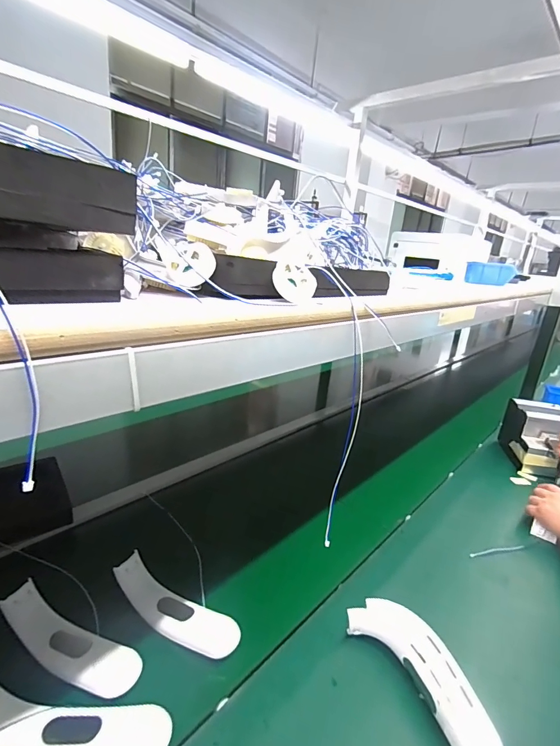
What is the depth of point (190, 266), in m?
0.338
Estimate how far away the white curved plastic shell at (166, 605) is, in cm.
50.9
